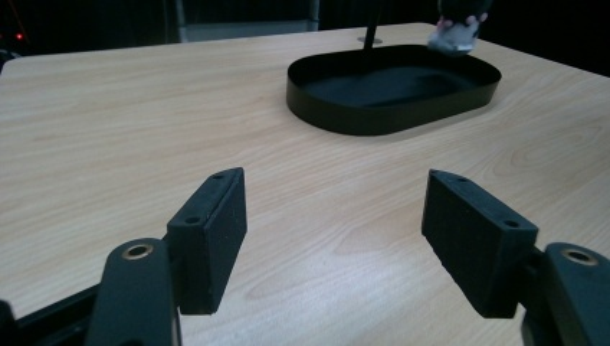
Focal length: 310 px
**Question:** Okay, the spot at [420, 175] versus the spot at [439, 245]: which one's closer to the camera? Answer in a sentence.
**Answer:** Of the spot at [420, 175] and the spot at [439, 245], nearest the camera position is the spot at [439, 245].

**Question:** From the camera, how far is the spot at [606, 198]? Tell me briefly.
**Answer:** The depth of the spot at [606, 198] is 25.6 cm.

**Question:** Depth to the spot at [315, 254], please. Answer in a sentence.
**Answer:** The distance from the camera to the spot at [315, 254] comes out to 19.4 cm.

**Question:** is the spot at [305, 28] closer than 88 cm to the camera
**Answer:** no

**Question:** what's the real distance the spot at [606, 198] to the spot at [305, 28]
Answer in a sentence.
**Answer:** Measured point to point, the spot at [606, 198] and the spot at [305, 28] are 178.3 cm apart.

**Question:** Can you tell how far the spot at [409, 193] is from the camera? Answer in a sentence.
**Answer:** The z-distance from the camera to the spot at [409, 193] is 24.5 cm.

